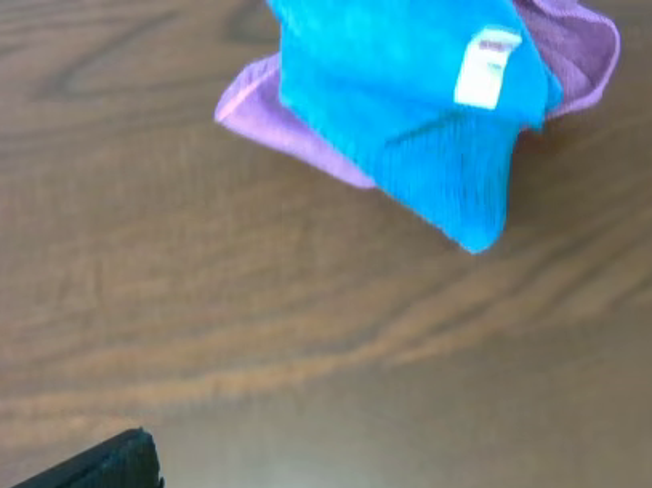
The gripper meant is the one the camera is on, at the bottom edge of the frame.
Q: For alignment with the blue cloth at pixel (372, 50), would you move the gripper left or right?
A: Left.
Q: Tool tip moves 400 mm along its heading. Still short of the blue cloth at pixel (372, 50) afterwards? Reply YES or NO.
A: NO.
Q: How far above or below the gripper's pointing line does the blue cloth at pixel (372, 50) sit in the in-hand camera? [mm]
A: 71 mm up.
